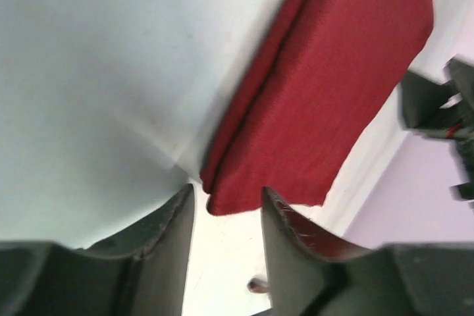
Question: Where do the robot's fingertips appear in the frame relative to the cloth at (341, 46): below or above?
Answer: below

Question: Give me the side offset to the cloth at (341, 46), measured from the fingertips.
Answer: 78 millimeters right

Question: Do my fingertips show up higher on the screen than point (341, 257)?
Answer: yes

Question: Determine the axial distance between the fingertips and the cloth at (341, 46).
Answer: ~102 millimeters

